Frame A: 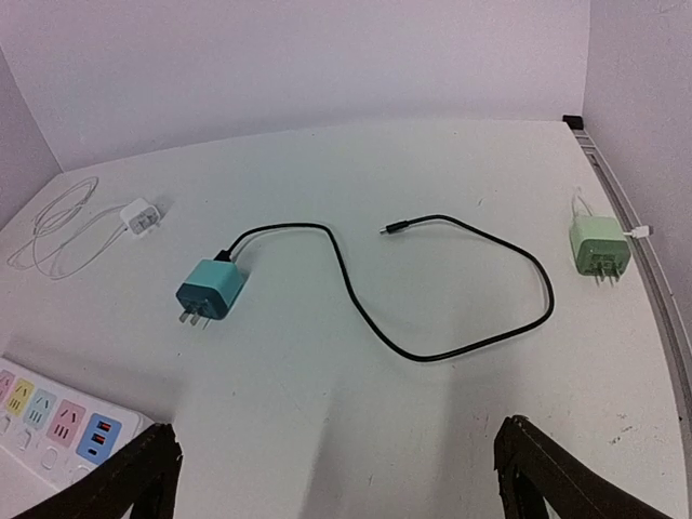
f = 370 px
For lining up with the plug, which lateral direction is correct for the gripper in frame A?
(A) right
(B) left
(B)

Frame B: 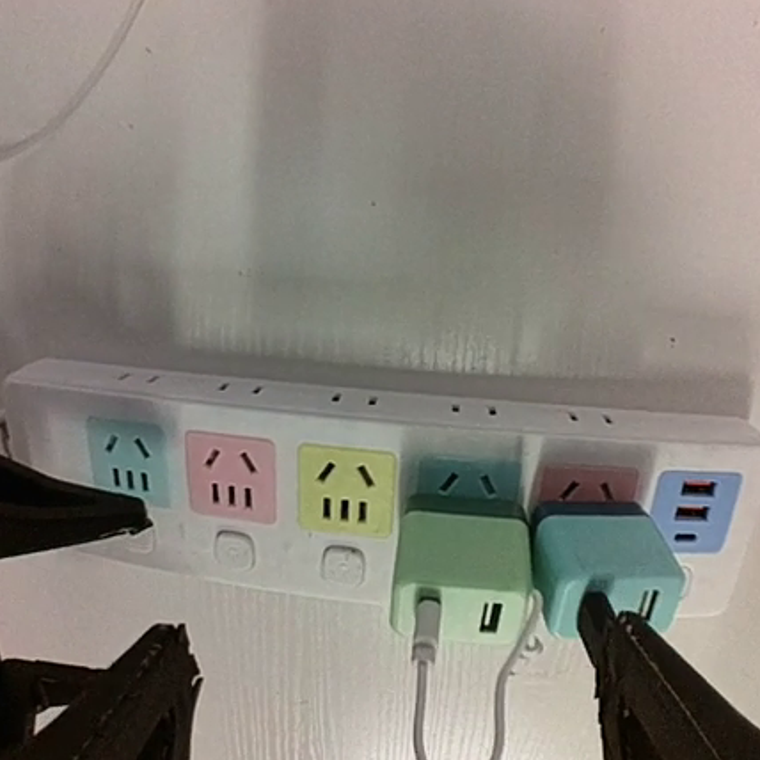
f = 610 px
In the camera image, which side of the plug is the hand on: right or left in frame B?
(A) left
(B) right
(A)

